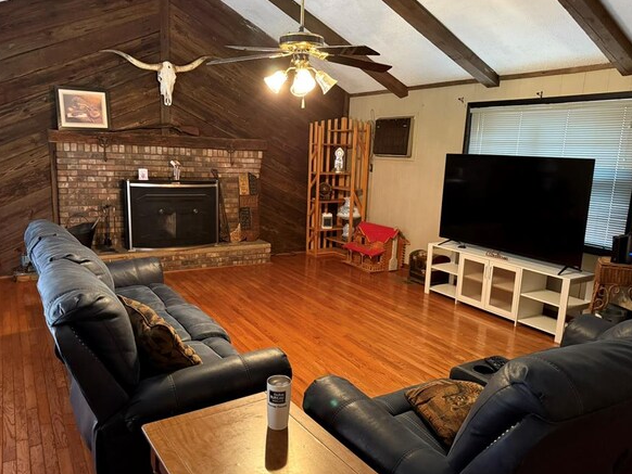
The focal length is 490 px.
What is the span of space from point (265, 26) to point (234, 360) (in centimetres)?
510

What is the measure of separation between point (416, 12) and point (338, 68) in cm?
220

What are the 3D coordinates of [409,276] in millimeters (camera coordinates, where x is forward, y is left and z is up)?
(5692, -1096, -457)

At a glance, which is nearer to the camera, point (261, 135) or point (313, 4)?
point (313, 4)

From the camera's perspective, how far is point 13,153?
5022 mm

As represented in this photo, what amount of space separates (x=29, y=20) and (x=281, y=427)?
5162 millimetres

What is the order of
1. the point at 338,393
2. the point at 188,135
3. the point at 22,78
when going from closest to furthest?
1. the point at 338,393
2. the point at 22,78
3. the point at 188,135

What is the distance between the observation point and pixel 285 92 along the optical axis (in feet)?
21.5

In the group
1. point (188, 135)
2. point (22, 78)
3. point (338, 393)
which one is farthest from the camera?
point (188, 135)

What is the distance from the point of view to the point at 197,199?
5909 mm

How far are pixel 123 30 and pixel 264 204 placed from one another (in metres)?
2.69

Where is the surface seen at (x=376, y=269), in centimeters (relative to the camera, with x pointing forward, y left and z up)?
(607, -75, -41)

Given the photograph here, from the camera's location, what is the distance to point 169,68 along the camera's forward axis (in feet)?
18.4

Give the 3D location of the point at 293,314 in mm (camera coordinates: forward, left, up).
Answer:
(4448, 205, -708)

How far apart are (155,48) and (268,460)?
5378 mm

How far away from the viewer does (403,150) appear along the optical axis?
613cm

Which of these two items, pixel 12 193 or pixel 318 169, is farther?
pixel 318 169

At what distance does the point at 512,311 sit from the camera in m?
4.42

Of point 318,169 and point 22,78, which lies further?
point 318,169

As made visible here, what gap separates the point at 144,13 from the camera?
551 centimetres

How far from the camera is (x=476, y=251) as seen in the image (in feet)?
16.1

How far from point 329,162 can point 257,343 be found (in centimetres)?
372

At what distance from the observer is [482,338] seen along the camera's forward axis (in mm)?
4061
